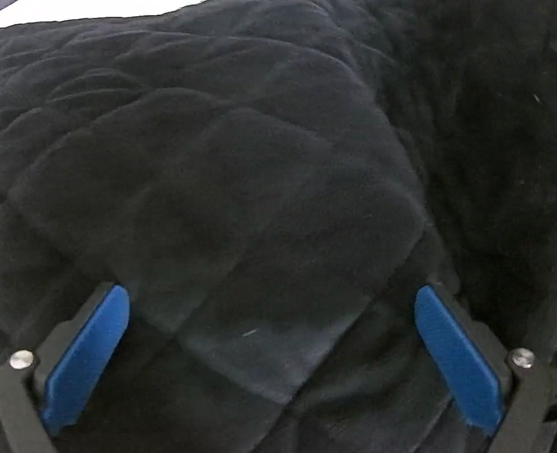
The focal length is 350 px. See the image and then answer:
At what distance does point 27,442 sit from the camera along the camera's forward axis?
0.04 metres

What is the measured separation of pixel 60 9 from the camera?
0.978ft

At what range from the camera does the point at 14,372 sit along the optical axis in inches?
2.33

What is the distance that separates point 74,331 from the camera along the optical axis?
79mm

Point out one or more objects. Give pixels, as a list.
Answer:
- large black quilted fleece garment (261, 151)

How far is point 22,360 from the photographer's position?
0.06 m
